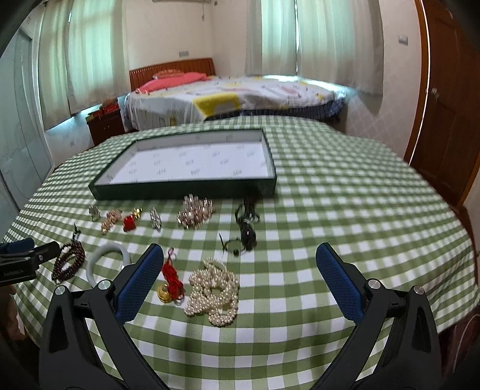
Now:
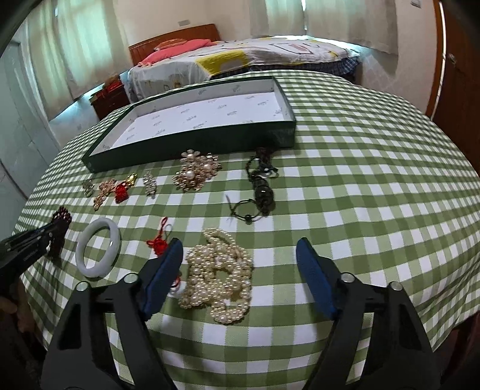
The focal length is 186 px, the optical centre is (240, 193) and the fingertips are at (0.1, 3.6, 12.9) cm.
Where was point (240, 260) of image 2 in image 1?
[230, 281]
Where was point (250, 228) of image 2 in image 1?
[237, 259]
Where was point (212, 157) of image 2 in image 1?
[208, 202]
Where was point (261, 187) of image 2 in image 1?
[246, 228]
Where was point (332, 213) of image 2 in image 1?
[300, 249]
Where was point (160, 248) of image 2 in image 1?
[169, 271]
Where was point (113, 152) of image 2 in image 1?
[120, 186]
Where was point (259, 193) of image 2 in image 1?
[244, 233]
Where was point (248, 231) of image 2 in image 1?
[235, 261]
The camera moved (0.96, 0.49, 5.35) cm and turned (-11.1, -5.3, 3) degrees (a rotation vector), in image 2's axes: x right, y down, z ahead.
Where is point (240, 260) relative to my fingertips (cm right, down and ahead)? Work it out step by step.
In image 1: (230, 281)
Lens distortion: too large to triangulate
Depth by eye ≈ 12.2 cm
Right of the camera ≈ 0.0 cm
Down from the camera ≈ 4.6 cm
Offset = (right, down, depth) - fingertips = (0.0, 4.6, 12.2) - (0.1, 3.6, 12.9) = (-0.1, 1.0, -0.7) cm
Between the fingers? yes
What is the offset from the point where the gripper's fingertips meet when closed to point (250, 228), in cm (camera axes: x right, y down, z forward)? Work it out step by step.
In image 1: (237, 259)
Lens distortion: small
Without the rotation = (237, 259) rotated by (11.1, 5.3, -3) degrees = (256, 220)
Parallax in y = 220 - 228 = -8 px, too small to triangulate
Depth by eye ≈ 14.5 cm
Right of the camera = (x - centre x) × depth / focal length = (250 - 240) × 14.5 / 186 = 0.8 cm
Down from the camera = (y - centre y) × depth / focal length = (228 - 193) × 14.5 / 186 = 2.7 cm
Offset = (right, down, depth) - fingertips = (0.8, 2.7, 14.5) - (0.1, 3.6, 12.9) = (0.7, -0.9, 1.6) cm
Between the fingers? no
